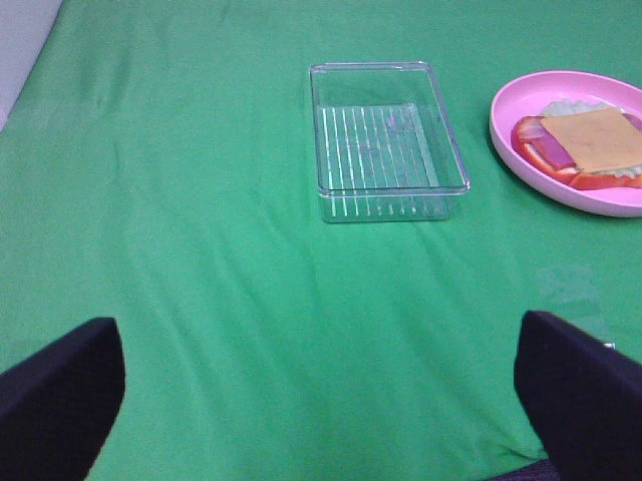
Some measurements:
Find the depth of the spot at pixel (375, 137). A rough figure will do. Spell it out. fifty-four centimetres
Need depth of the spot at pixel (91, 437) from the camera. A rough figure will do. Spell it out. eleven centimetres
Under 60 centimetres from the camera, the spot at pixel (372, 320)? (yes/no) yes
